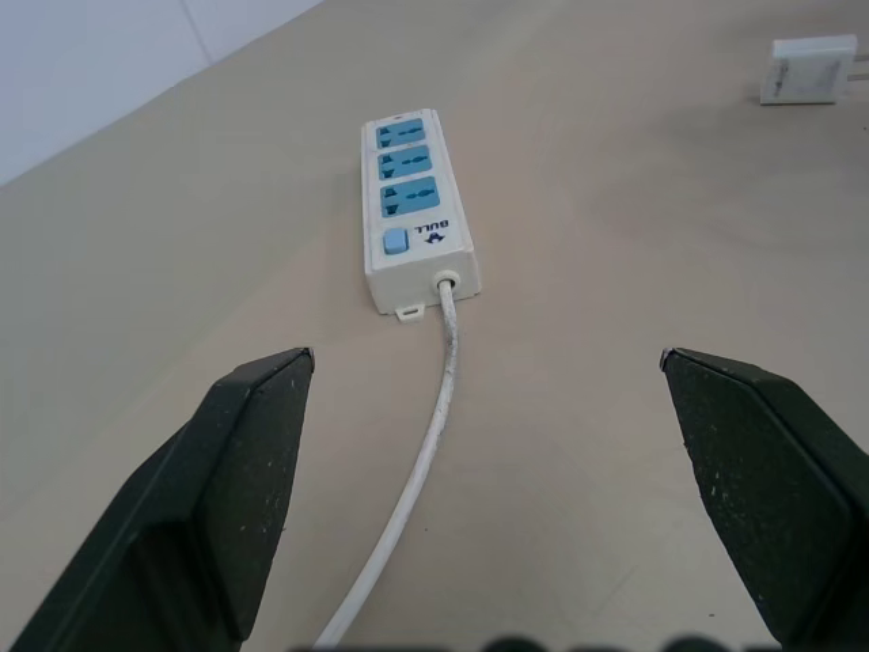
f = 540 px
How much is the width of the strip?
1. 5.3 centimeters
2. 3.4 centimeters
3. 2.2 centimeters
1
